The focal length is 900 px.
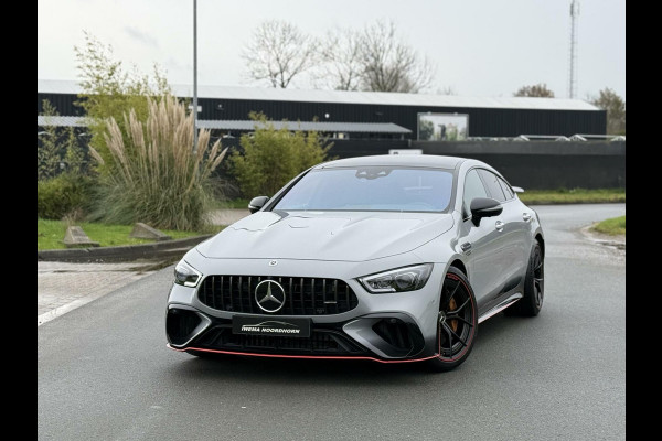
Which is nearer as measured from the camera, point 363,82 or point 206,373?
point 206,373

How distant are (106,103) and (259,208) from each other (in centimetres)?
1735

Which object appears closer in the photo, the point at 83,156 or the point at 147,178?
the point at 147,178

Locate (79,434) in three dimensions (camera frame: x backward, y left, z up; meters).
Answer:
(-4.80, 1.33, -1.14)

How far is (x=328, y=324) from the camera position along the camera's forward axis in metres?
5.66

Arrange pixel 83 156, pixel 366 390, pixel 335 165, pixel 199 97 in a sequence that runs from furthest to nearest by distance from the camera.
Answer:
pixel 199 97, pixel 83 156, pixel 335 165, pixel 366 390

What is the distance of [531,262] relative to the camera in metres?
8.33

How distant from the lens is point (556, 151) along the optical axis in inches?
1751

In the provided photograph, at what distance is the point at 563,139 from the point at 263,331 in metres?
45.3

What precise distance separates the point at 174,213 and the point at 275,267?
13.2m

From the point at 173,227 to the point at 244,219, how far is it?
469 inches

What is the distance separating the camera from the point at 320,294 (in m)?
5.71

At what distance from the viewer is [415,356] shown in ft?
19.0

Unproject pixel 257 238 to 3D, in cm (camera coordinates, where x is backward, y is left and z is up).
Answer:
(-628, 51, -13)

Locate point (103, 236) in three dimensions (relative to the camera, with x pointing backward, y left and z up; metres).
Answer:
(-16.89, 4.26, -0.30)

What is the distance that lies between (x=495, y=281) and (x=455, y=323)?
103cm

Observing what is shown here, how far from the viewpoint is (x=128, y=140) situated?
64.5ft

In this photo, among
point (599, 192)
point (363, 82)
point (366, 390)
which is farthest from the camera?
point (363, 82)

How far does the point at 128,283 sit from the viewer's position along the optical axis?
1148 cm

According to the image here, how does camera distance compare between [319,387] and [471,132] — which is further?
[471,132]

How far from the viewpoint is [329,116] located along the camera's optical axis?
54.4m

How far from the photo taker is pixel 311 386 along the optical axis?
230 inches

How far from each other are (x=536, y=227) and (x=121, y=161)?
11476 millimetres
